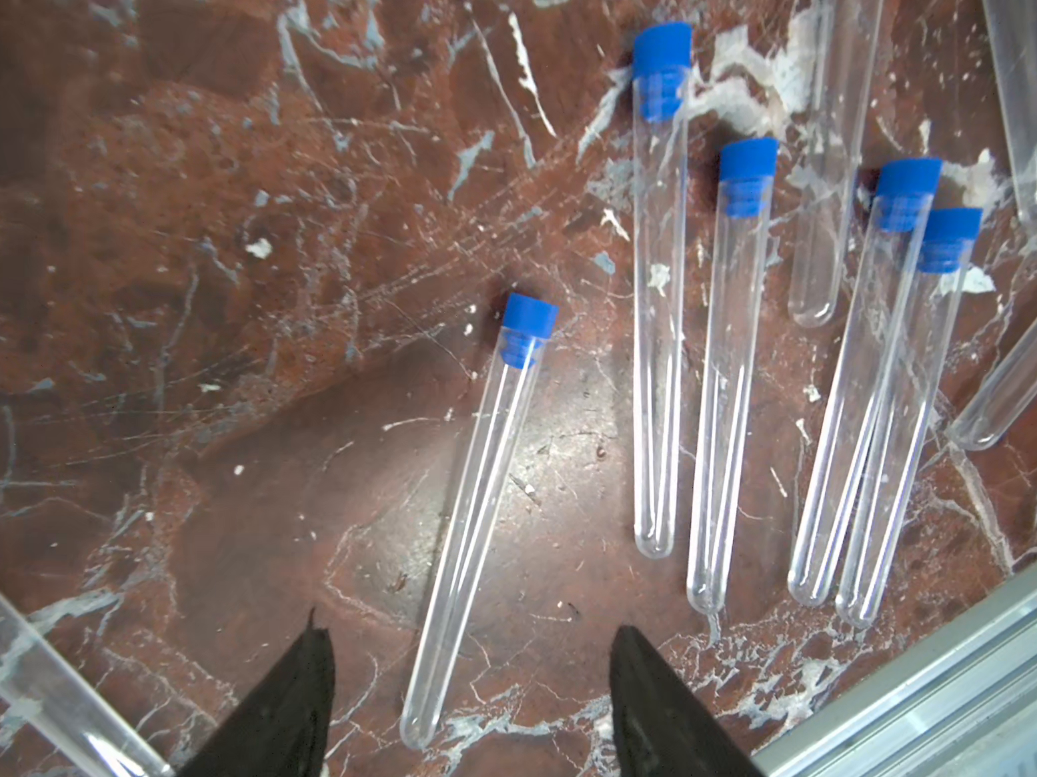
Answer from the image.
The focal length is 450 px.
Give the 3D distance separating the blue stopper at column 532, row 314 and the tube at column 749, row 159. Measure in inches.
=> 3.2
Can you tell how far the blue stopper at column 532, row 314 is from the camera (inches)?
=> 5.3
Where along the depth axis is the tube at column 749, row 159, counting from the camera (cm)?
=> 13.6
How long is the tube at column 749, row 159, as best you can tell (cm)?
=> 16.3
